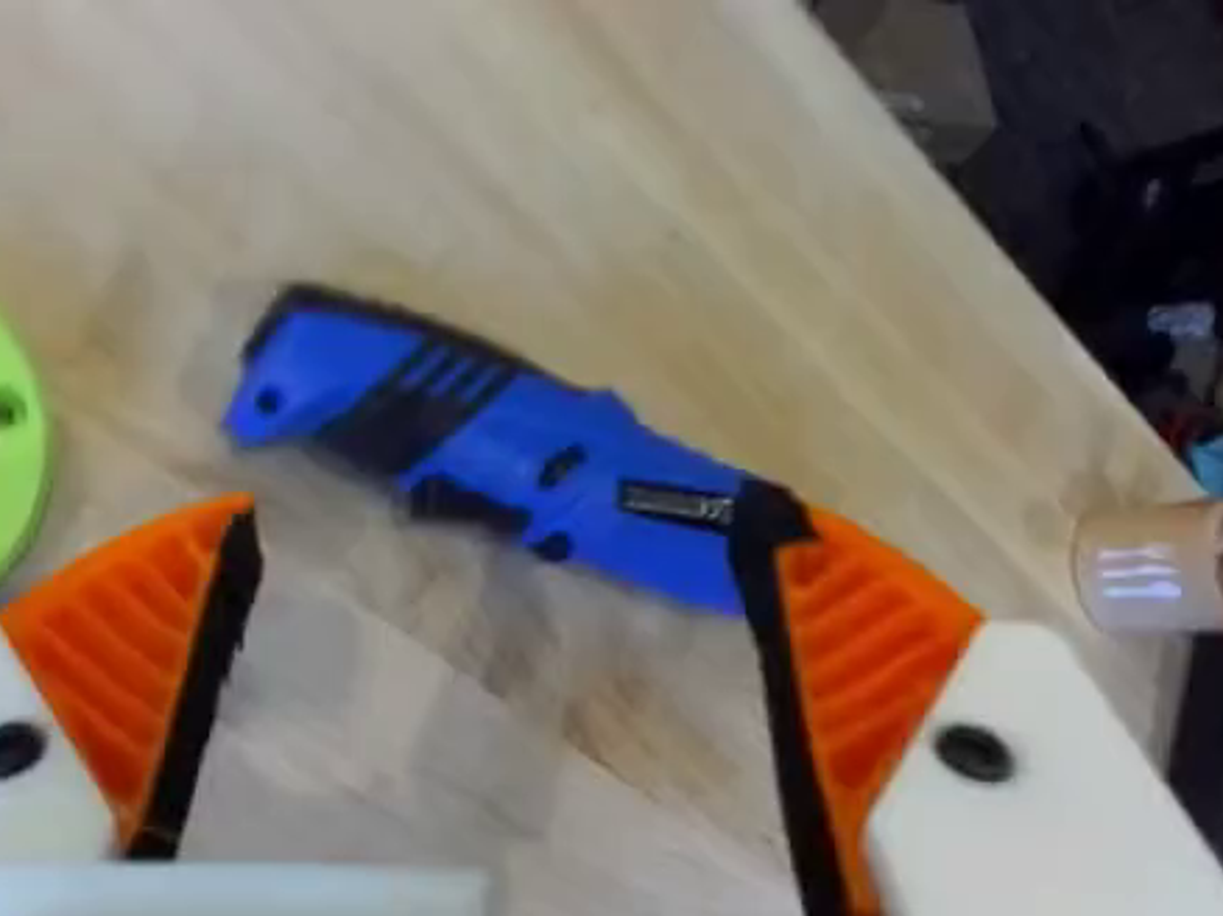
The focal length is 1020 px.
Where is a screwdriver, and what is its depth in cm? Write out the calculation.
Position in the image: (512, 462)
Endpoints: (484, 528), (541, 373)
Apparent span = sqrt((541 - 484)^2 + (528 - 373)^2) = 165 px
True span: about 4.5 cm
Distance = focal length * true span / apparent span = 1020 * 4.5 / 165 = 27.8 cm
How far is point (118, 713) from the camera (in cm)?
13.5
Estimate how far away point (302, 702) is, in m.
0.277
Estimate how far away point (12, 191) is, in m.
0.251
